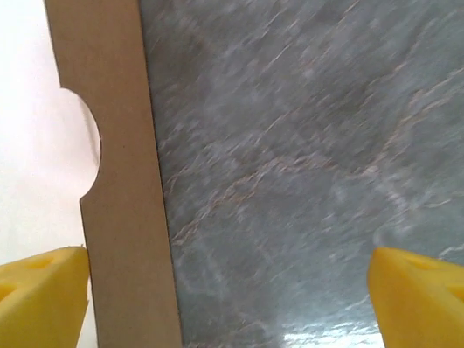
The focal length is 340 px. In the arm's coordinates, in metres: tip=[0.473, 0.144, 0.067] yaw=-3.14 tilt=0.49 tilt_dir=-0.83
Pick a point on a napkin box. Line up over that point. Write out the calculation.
Napkin box: at (113, 147)
Spot straight below the gripper: (269, 213)
Error right in the picture ≈ -0.049 m
Error up in the picture ≈ 0.028 m
Picture right, in the arm's axes = (cos(yaw), sin(yaw)) = (cos(-3.14), sin(-3.14)) = (-1.000, -0.002)
Picture up, in the arm's axes = (-sin(yaw), cos(yaw)) = (0.002, -1.000)
Move = error right · picture right + error up · picture up = -0.049 · (-1.000, -0.002) + 0.028 · (0.002, -1.000) = (0.049, -0.028) m
Target = tip + move = (0.473, 0.144) + (0.049, -0.028) = (0.522, 0.116) m
Distance to move = √(0.049² + (-0.028)²) = 0.056 m
Lined up to begin with (within 0.02 m)? 0.056 ≥ 0.02, so no
